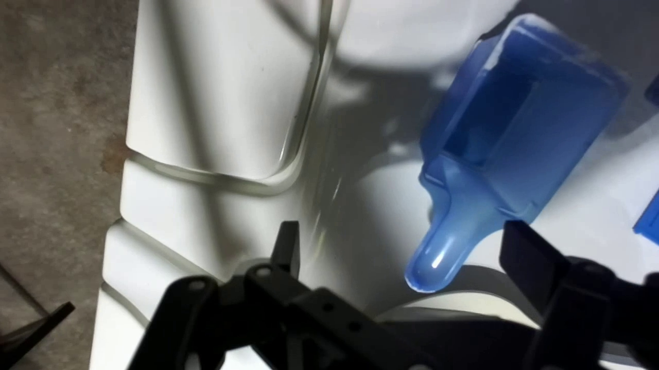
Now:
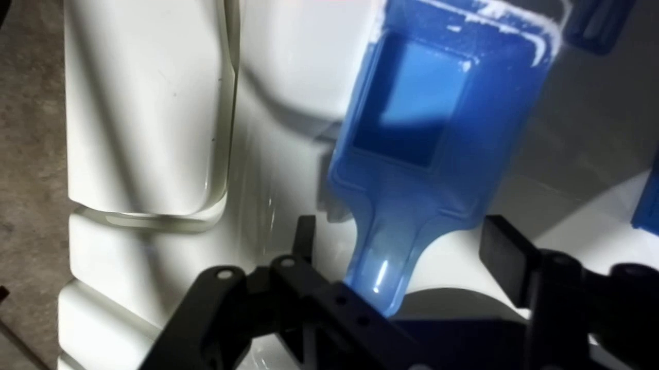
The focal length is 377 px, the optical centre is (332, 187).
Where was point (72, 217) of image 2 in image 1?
[127, 164]
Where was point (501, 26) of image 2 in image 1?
[588, 69]
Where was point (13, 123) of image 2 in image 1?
out of view
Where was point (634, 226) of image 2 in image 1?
[635, 231]
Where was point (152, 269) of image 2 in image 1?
[211, 221]
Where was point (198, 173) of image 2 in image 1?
[275, 144]
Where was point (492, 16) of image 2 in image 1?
[584, 61]
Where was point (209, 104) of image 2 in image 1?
[297, 84]
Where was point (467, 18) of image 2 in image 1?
[563, 58]
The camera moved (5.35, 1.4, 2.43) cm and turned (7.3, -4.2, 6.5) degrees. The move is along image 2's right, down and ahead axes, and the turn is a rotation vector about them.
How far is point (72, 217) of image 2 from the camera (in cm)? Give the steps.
Match in image 1: (127, 164)
Lens distortion: small
With the camera's turn undone = (127, 164) rotated by (-7.3, 4.2, -6.5) degrees = (162, 233)
Disparity in x = 162 - 72 = 90 px
Pixels from centre = 162 - 332 = -170 px
Depth = (focal length * move right - pixels from centre * move ahead) / disparity = (377 * 5.35 - (-170) * 2.43) / 90 = (2016.95 - (-413.1)) / 90 = 2430.05 / 90 = 27.0 cm
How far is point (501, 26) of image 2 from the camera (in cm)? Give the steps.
Match in image 1: (588, 69)
Lens distortion: small
With the camera's turn undone = (588, 69) rotated by (-7.3, 4.2, -6.5) degrees = (607, 85)
Disparity in x = 607 - 501 = 106 px
Pixels from centre = 607 - 332 = 275 px
Depth = (focal length * move right - pixels from centre * move ahead) / disparity = (377 * 5.35 - 275 * 2.43) / 106 = (2016.95 - 668.25) / 106 = 1348.7 / 106 = 12.7 cm
